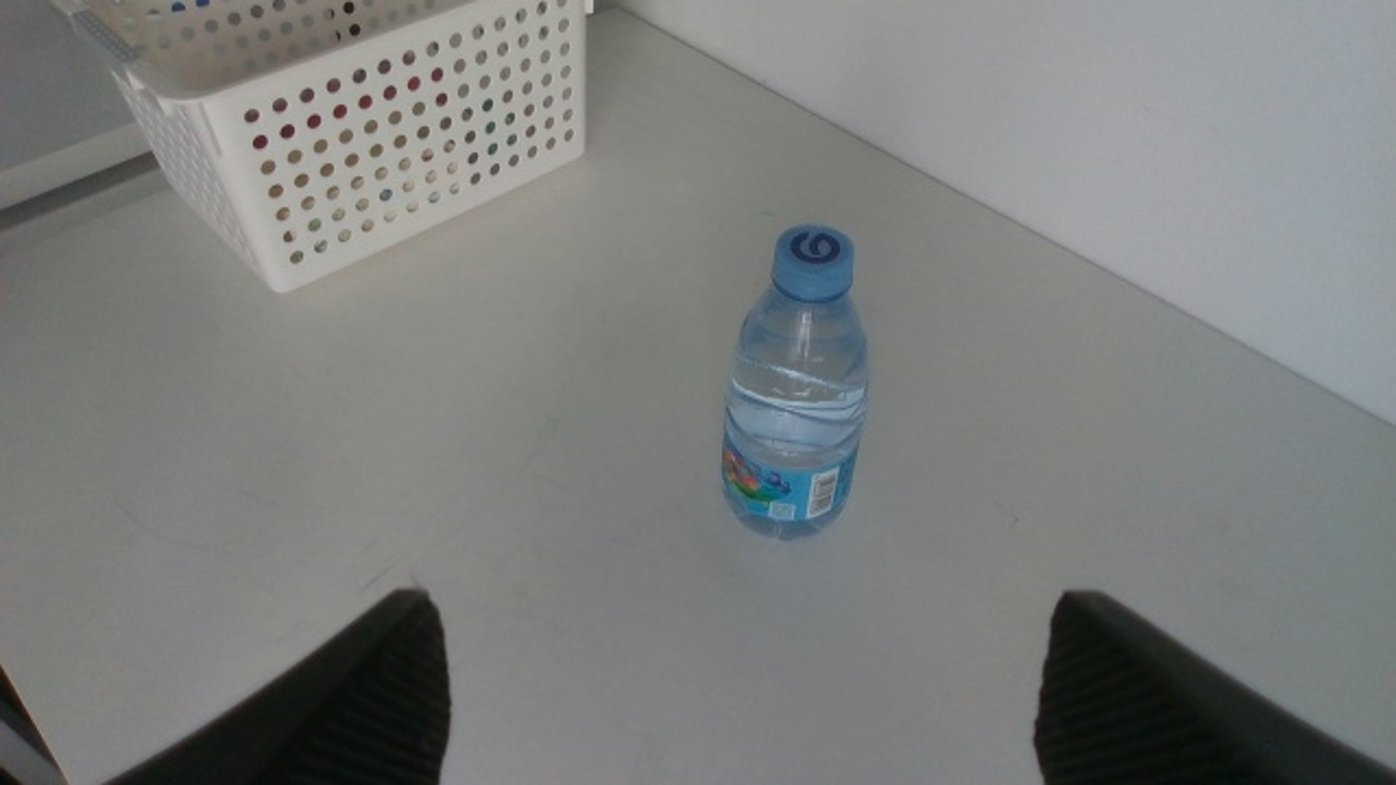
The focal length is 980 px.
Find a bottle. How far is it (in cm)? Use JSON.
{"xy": [797, 389], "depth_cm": 40.7}
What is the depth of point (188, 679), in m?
0.43
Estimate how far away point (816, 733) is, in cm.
42.5
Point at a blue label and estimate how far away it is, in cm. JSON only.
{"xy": [781, 493], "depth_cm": 45.0}
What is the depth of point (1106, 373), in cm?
57.7
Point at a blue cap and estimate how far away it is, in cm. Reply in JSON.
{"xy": [812, 271], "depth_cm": 37.4}
